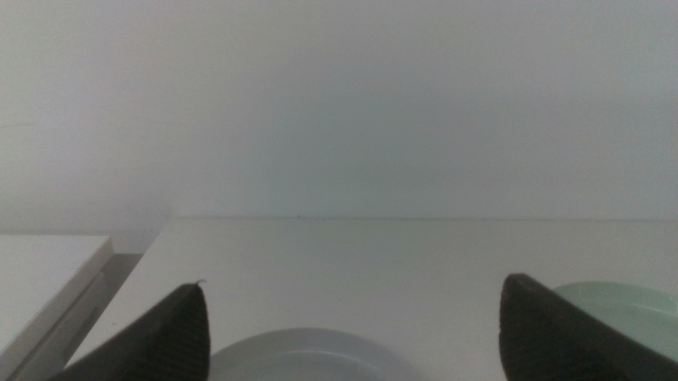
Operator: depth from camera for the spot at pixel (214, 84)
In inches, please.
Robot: 23.3 in or so.
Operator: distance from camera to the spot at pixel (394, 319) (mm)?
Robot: That's 452 mm.
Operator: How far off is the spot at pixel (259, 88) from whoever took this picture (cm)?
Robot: About 59.3 cm from the camera.
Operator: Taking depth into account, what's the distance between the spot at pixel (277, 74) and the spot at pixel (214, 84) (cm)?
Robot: Estimated: 7.8 cm.
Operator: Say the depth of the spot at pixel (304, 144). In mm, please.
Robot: Estimated at 621 mm.
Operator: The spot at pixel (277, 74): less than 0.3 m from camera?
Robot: nope
